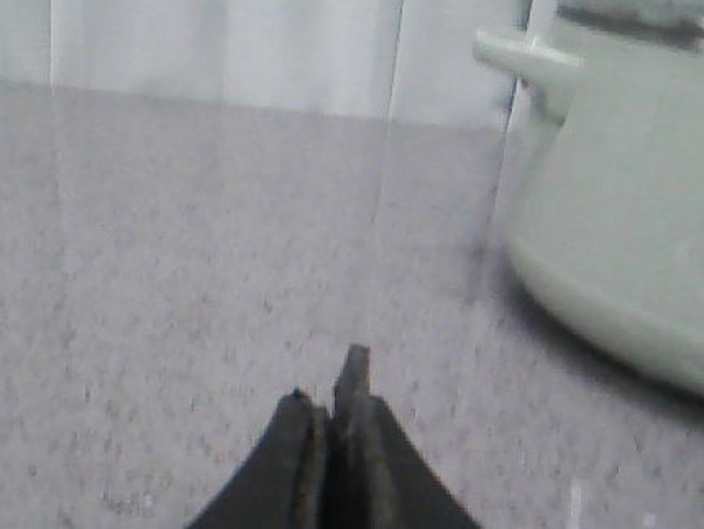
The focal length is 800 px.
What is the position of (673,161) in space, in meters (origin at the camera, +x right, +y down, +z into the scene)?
(0.115, -0.037, 0.292)

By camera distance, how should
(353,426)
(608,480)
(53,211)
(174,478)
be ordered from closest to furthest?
(353,426), (174,478), (608,480), (53,211)

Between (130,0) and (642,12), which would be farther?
(130,0)

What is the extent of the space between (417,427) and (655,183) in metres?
0.12

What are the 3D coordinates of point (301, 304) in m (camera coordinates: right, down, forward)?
(-0.024, 0.019, 0.371)

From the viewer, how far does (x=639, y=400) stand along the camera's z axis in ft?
1.06

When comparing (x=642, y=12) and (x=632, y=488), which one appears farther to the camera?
(x=642, y=12)

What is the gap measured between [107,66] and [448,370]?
1.790 ft

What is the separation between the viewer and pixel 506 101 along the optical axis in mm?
770

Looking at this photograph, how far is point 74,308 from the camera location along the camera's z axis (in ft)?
1.14

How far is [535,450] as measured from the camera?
280mm

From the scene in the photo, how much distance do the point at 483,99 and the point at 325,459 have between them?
2.271 feet

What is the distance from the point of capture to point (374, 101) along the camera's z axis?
769 mm

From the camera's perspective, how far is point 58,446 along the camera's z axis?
0.846 feet

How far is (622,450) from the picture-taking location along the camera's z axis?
0.941ft

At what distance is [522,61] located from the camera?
335 mm

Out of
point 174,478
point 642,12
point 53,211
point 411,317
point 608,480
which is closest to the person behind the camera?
point 174,478

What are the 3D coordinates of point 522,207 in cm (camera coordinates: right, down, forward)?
(7.8, -2.6, 37.0)

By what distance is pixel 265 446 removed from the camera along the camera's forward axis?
10.4 centimetres

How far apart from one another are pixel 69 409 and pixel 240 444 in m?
0.06

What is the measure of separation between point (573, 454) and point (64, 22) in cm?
62.6

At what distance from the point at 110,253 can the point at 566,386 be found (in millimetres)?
230

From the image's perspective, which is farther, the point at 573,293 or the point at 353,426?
the point at 573,293
